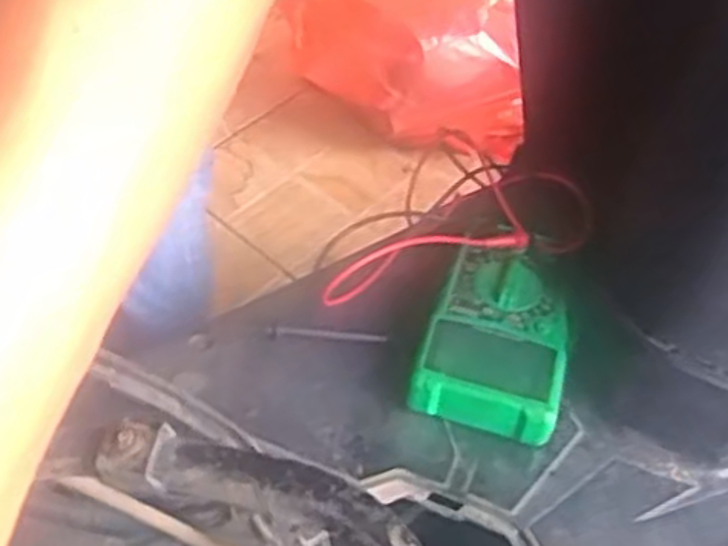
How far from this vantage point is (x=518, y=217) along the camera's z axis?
60.3 cm

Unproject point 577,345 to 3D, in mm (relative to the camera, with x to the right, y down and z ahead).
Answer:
(120, 41, 547)

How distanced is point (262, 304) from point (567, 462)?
208 mm

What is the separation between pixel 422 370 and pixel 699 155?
0.179 metres

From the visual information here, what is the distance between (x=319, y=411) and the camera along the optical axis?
1.738 feet

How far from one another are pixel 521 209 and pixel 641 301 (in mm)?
113

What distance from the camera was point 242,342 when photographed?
55.3 cm

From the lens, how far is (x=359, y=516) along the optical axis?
337 millimetres

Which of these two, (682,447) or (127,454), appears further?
(682,447)

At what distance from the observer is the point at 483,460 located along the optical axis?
0.515m

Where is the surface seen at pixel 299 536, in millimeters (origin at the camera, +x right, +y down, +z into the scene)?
(-30, 121, 455)

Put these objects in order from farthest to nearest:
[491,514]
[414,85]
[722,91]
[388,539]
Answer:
[414,85] → [491,514] → [722,91] → [388,539]

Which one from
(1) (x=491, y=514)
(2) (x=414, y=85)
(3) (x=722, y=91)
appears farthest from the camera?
(2) (x=414, y=85)

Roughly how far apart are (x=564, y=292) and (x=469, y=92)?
0.563 meters

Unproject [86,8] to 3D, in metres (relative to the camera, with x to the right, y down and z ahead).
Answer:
(-0.056, -0.054, 0.190)

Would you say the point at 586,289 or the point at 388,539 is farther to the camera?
the point at 586,289

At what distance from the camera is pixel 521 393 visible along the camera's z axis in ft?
1.684

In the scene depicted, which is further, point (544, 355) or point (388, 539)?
point (544, 355)

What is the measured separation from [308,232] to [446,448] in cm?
57.4

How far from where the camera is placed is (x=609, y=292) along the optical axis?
1.771ft

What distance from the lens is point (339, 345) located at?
0.558m

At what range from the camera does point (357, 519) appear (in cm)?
33.6

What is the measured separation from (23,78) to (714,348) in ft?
1.304
